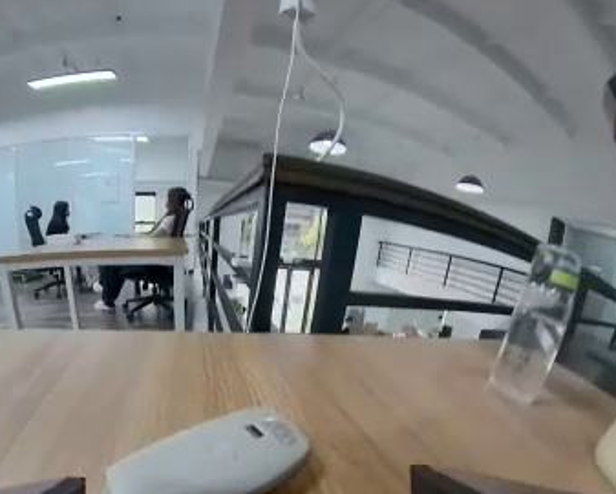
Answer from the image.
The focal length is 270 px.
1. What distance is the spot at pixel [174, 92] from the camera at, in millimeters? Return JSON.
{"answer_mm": 4420}
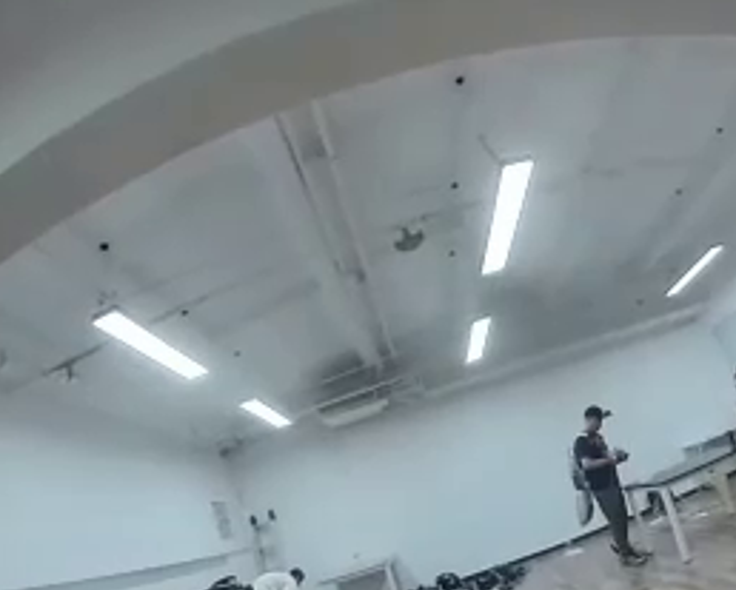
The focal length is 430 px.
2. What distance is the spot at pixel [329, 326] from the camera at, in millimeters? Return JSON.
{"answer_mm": 4912}
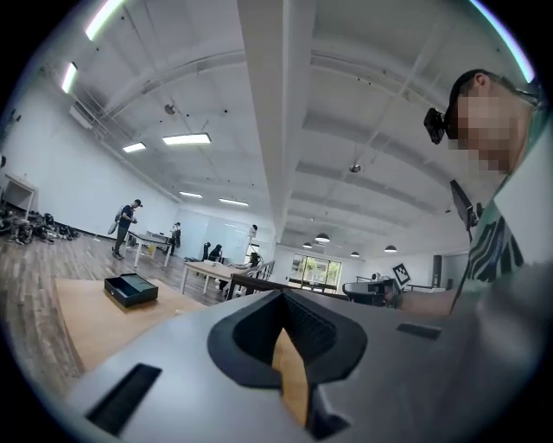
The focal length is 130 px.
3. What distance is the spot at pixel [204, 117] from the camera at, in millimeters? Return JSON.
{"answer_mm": 2228}
